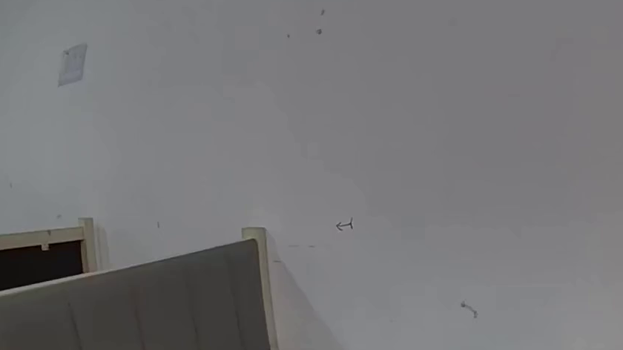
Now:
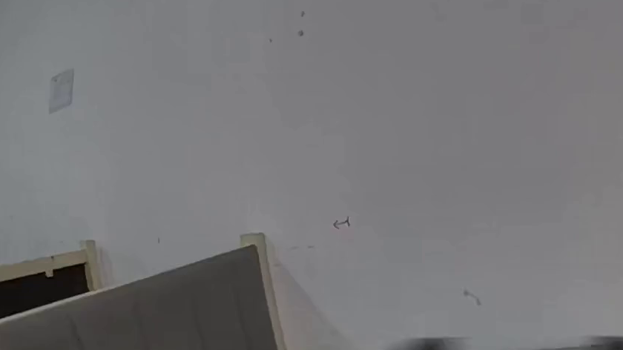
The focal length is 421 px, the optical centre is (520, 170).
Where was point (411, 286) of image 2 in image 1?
[409, 293]
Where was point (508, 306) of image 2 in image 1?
[504, 321]
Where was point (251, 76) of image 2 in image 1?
[266, 70]
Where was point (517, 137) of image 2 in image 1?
[526, 154]
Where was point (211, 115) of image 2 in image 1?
[221, 105]
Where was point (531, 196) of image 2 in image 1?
[536, 213]
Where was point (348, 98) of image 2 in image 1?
[362, 102]
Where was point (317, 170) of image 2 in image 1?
[324, 170]
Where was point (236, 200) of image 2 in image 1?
[240, 192]
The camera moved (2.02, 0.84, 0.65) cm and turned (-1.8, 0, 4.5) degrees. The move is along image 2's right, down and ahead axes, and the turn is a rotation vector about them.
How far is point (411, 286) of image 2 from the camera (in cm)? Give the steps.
Match in image 1: (409, 293)
Lens distortion: too large to triangulate
Estimated depth ≈ 107.7 cm
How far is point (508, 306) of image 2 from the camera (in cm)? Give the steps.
Match in image 1: (504, 321)
Lens distortion: small
Without the rotation = (504, 321) rotated by (1.8, 0, -4.5) degrees = (515, 307)
Parallax in x = 515 − 508 = 7 px, too small to triangulate
Estimated depth ≈ 107.8 cm
